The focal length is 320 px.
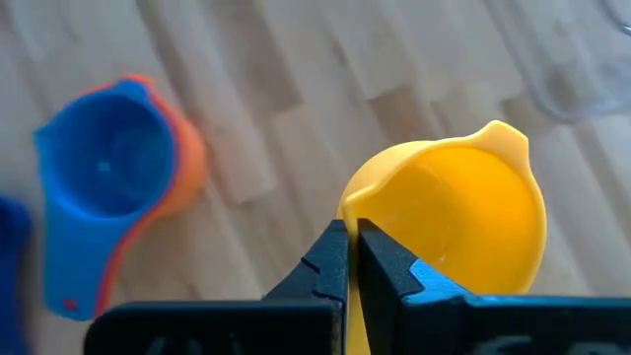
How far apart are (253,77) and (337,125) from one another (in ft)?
0.24

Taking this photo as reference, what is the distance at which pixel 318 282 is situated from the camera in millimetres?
64

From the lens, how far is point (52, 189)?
176 millimetres

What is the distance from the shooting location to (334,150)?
245 mm

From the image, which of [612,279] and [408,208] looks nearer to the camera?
[408,208]

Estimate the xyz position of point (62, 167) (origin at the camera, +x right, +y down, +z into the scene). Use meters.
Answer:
(-0.149, -0.007, 0.182)

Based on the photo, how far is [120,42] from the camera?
0.25 metres

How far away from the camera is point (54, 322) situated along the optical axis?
23.3 cm

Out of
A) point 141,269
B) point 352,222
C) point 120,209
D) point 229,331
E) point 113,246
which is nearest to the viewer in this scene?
point 229,331

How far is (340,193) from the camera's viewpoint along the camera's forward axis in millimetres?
243

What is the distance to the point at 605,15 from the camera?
0.25 metres

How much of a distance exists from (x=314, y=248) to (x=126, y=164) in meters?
0.19

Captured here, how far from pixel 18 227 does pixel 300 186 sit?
0.648ft

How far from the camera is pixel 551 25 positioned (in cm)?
25.3

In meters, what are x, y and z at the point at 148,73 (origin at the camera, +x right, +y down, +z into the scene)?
(-0.134, -0.081, 0.246)

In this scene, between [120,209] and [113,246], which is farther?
[120,209]

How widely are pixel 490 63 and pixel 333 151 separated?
142 millimetres
